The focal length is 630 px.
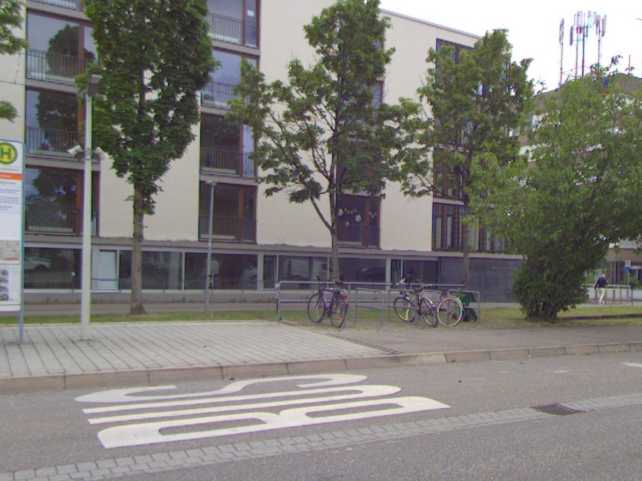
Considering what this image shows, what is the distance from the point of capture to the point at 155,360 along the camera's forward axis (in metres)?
8.44

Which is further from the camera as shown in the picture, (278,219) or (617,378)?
(278,219)

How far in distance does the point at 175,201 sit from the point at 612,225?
16.3 metres

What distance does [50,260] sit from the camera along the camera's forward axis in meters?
56.8

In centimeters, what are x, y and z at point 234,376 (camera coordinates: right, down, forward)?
(-117, 177, 845)

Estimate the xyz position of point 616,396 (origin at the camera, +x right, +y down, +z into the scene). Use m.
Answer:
(3.84, 1.94, 7.94)

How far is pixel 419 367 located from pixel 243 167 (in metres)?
21.0

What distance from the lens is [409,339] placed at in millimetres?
11216

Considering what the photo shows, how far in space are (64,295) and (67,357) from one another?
15.0 metres

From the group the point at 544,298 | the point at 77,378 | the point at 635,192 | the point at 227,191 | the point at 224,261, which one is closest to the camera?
the point at 77,378

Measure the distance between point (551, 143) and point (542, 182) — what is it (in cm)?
125

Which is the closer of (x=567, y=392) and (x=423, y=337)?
(x=567, y=392)

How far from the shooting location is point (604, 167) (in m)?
14.4

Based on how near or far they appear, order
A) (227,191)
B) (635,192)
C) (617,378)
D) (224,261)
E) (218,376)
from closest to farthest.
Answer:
(218,376), (617,378), (635,192), (227,191), (224,261)

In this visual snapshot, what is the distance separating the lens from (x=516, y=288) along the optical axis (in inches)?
677

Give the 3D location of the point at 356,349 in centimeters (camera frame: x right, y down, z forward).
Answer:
(58, 170, 1006)

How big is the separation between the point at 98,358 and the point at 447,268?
2432 centimetres

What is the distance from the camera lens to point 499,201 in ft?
53.1

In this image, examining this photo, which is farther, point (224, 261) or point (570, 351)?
point (224, 261)

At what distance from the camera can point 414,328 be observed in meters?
13.3

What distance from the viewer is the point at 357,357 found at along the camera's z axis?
9685mm

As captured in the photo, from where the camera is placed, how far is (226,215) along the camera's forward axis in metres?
29.8

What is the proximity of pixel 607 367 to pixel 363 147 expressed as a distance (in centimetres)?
1371
